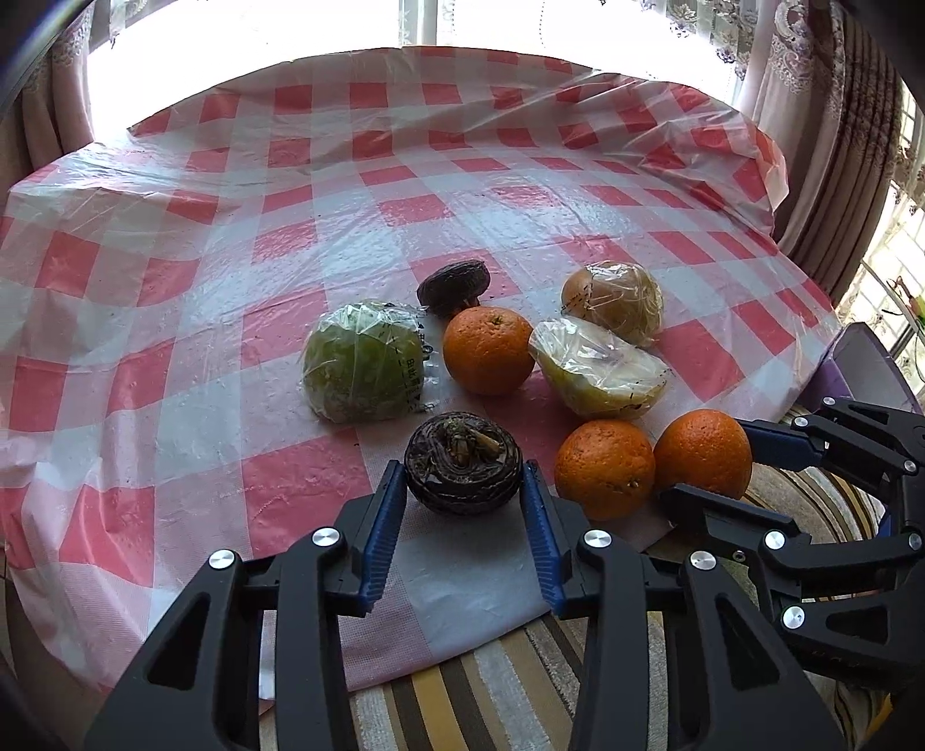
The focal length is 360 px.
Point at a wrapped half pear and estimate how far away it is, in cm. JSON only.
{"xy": [599, 370], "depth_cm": 13.0}
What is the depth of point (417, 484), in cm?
11.4
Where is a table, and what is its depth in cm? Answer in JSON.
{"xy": [232, 231], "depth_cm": 26.9}
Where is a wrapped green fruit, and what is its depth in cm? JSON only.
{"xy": [365, 361], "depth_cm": 13.6}
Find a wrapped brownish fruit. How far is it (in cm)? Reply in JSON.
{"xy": [613, 301], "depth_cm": 17.4}
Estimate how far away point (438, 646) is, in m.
0.10
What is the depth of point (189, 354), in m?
0.17
